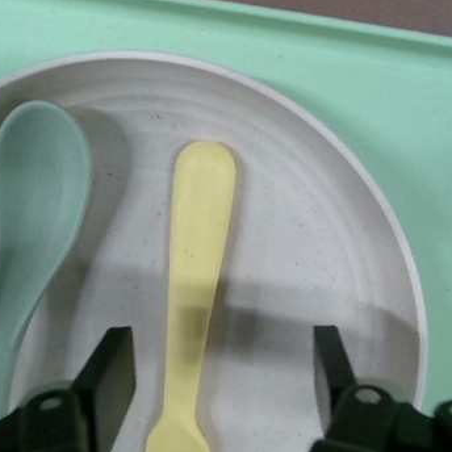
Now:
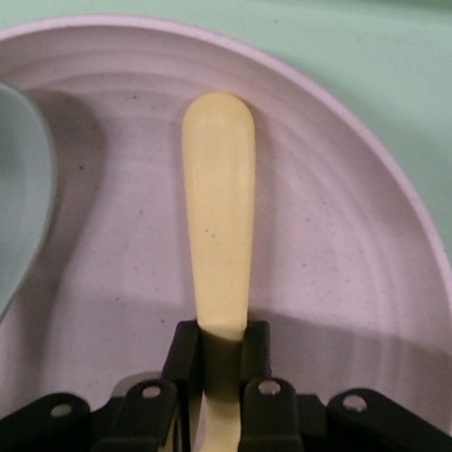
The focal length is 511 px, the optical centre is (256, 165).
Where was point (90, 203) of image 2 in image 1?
[115, 204]
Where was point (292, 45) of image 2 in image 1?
[292, 77]
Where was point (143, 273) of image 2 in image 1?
[159, 266]
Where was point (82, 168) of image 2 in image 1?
[110, 175]
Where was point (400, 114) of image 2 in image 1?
[381, 139]
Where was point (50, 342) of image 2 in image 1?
[76, 323]
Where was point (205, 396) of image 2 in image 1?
moved
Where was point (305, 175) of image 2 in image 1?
[300, 187]
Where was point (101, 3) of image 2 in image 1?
[132, 35]
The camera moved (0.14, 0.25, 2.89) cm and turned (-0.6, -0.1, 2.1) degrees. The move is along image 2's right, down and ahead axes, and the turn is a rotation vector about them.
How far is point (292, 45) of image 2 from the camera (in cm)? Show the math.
In image 1: (292, 77)
Lens distortion: small
Without the rotation = (292, 77) rotated by (0.6, 0.1, -2.1) degrees = (290, 70)
Shift in y = 70 − 45 = 25 px
Pixels from centre = 70 − 165 = -95 px
Depth = (focal length × move down − pixels from centre × move ahead) ÷ shift = (511 × 0.25 − (-95) × 2.89) ÷ 25 = (127.75 − (-274.55)) ÷ 25 = 402.3 ÷ 25 = 16.1 cm
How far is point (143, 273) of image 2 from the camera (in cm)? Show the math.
In image 1: (159, 266)
Lens distortion: small
Without the rotation = (159, 266) rotated by (0.6, 0.1, -2.1) degrees = (164, 264)
Shift in x = 164 − 143 = 21 px
Pixels from centre = 164 − 256 = -92 px
Depth = (focal length × move right − pixels from centre × move ahead) ÷ shift = (511 × 0.14 − (-92) × 2.89) ÷ 21 = (71.54 − (-265.88)) ÷ 21 = 337.42 ÷ 21 = 16.1 cm
